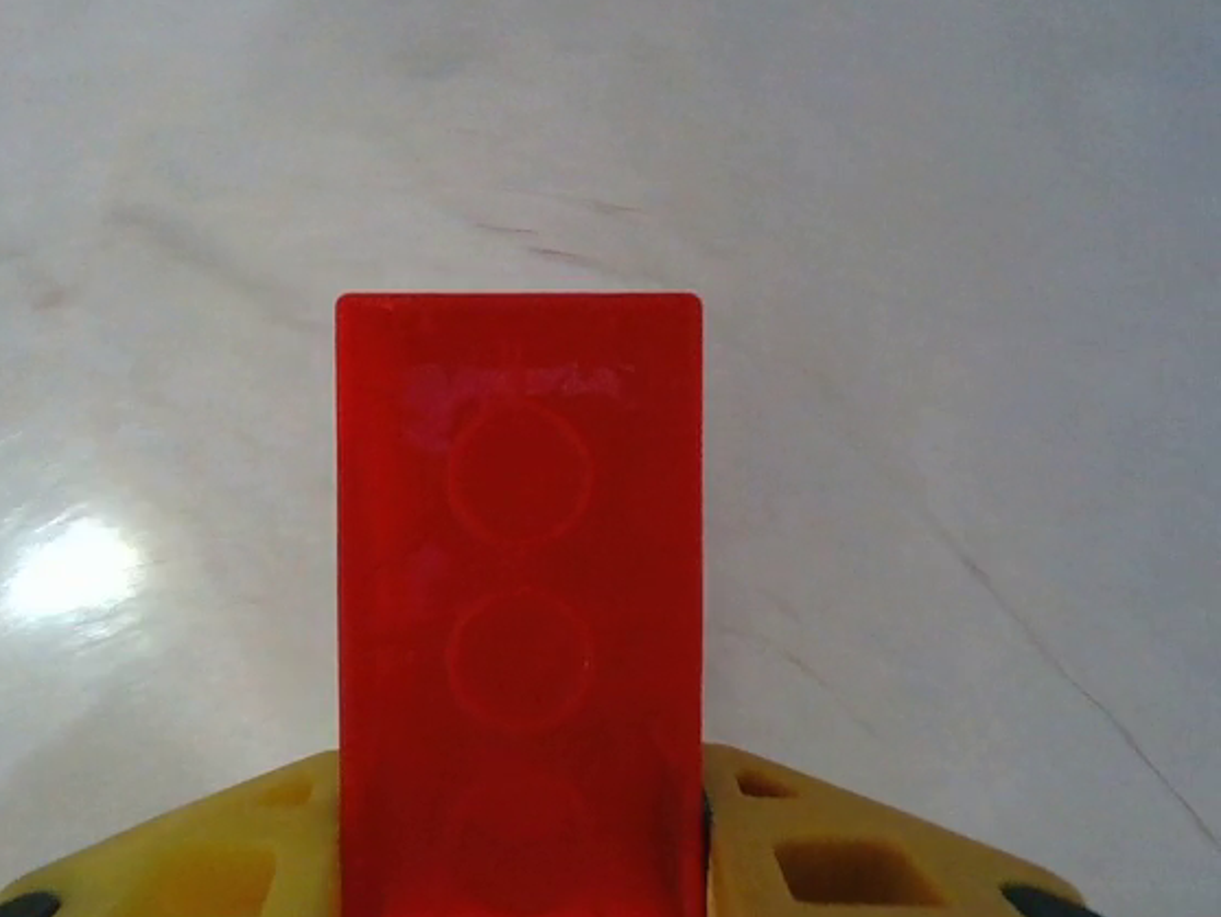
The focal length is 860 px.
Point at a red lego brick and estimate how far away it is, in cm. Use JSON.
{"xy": [524, 854], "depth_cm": 7.2}
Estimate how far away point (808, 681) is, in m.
0.128
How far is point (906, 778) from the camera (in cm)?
12.7
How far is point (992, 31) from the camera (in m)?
0.124
